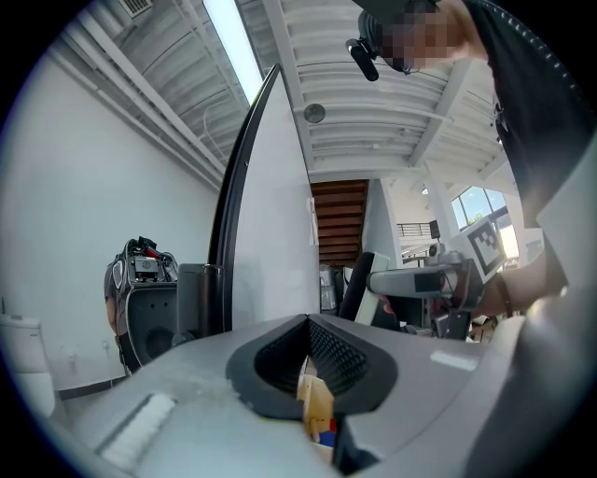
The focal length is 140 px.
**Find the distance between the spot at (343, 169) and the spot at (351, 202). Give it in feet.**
About 2.5 feet

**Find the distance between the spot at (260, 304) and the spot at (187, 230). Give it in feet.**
About 7.3 feet

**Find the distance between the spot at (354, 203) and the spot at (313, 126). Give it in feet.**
About 5.1 feet

